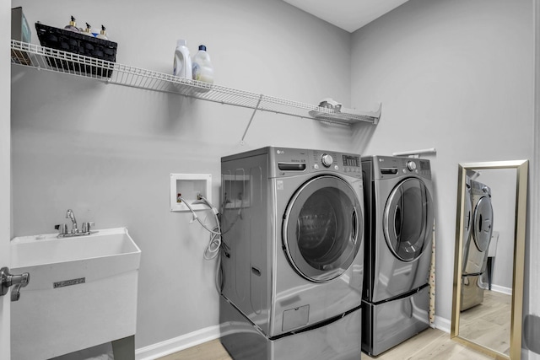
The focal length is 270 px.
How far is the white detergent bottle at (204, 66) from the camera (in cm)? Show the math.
Endpoints: (202, 44), (203, 82)
Real span ≈ 23.8 cm
Span in pixels = √((203 - 202)² + (82 - 44)²) = 38 px
Distance from the camera = focal length × real span / span in pixels = 270 × 23.8 / 38 = 169.1 cm
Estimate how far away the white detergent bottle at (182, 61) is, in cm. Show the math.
Endpoints: (182, 39), (182, 78)
Real span ≈ 23.7 cm
Span in pixels = 78 - 39 = 39 px
Distance from the camera = focal length × real span / span in pixels = 270 × 23.7 / 39 = 164.1 cm
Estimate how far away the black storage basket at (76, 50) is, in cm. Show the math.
Endpoints: (39, 42), (116, 60)
Real span ≈ 38.4 cm
Span in pixels = √((116 - 39)² + (60 - 42)²) = 79 px
Distance from the camera = focal length × real span / span in pixels = 270 × 38.4 / 79 = 131.2 cm
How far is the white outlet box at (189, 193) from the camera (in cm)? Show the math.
Endpoints: (170, 192), (211, 192)
Real span ≈ 29.8 cm
Span in pixels = 211 - 170 = 41 px
Distance from the camera = focal length × real span / span in pixels = 270 × 29.8 / 41 = 196.2 cm
